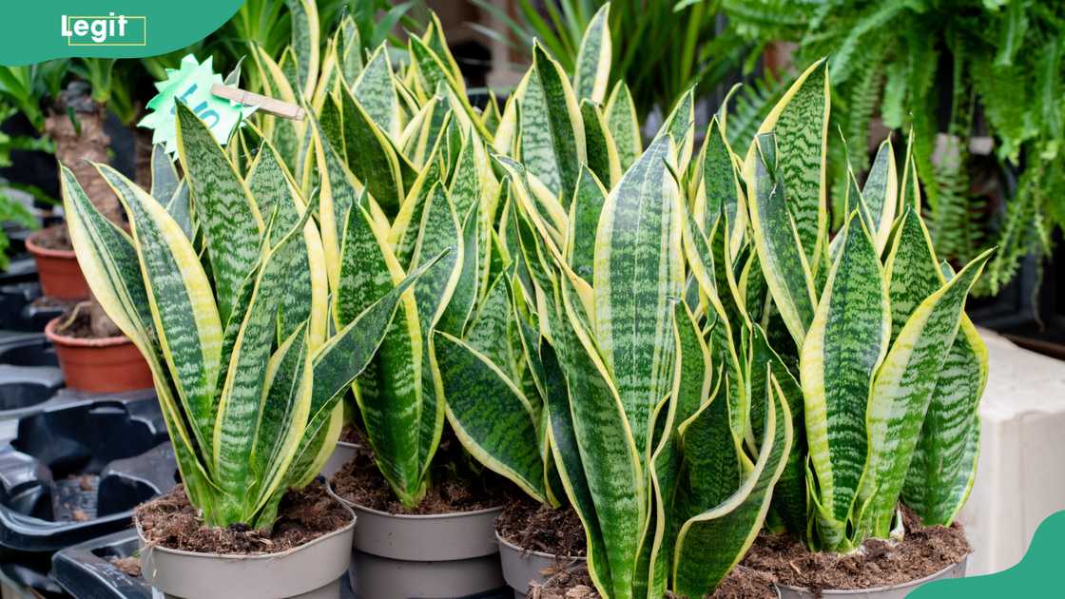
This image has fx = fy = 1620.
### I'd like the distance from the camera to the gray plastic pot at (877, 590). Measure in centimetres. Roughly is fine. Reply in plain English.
In camera coordinates, the gray plastic pot at (877, 590) has a depth of 94 cm.

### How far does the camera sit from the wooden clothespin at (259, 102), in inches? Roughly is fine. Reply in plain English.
The wooden clothespin at (259, 102) appears at a camera distance of 43 in.

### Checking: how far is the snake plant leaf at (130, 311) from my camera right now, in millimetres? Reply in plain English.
Relative to the camera, the snake plant leaf at (130, 311) sits at a depth of 1031 mm.

